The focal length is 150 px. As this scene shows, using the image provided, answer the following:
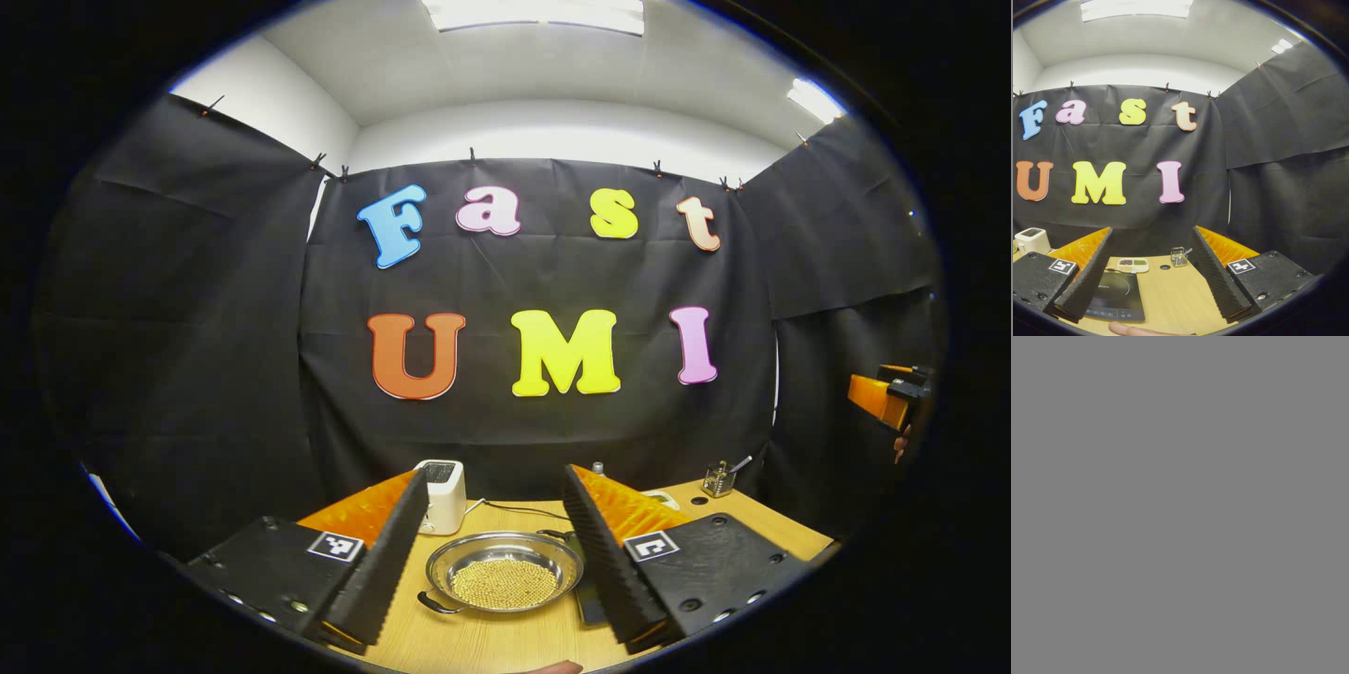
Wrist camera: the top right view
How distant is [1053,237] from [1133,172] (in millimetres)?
819

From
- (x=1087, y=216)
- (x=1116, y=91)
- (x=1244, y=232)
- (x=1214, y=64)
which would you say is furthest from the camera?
(x=1214, y=64)

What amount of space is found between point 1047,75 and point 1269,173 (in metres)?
2.341

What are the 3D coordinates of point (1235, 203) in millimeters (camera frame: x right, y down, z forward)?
(425, 296, 1072)

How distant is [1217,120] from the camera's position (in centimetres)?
134.2

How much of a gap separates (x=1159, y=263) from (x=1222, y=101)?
1.561m

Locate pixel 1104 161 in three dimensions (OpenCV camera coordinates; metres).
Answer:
(-0.522, -0.055, 0.928)

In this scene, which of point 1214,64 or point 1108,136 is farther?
point 1214,64

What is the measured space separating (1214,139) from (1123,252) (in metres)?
1.242

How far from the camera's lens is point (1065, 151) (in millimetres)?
808

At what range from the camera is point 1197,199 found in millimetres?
1099

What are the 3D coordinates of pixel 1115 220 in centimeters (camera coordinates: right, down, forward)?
(-41.7, 39.2, 86.4)

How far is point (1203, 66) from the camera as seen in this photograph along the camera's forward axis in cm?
179.7

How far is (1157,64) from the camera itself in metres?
1.429

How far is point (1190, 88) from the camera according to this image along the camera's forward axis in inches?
57.30

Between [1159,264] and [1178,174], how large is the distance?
69.6 centimetres

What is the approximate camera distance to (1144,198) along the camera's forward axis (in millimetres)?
974

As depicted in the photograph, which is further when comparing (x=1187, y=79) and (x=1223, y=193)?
(x=1187, y=79)

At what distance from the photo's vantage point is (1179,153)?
1146mm

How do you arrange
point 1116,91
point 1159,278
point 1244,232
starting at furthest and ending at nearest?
point 1116,91 > point 1244,232 > point 1159,278

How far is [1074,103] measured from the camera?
87.3cm

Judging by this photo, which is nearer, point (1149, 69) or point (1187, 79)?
point (1149, 69)

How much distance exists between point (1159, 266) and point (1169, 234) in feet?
1.116
